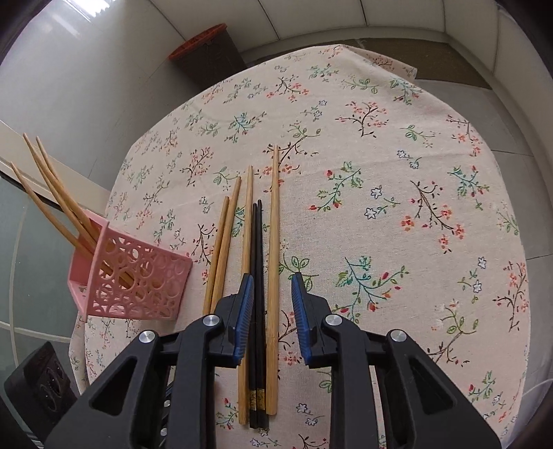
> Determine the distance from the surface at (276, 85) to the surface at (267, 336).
28.2 cm
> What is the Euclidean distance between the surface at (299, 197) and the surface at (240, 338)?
12.8 cm
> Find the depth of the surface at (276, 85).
23.3 cm
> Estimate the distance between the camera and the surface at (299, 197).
17.6 cm
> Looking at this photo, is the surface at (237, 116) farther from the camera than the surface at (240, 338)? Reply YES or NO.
YES
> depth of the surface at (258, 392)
12.9 cm
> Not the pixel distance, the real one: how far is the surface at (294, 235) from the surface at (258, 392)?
13.1 cm
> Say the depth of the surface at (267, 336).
14.5 cm
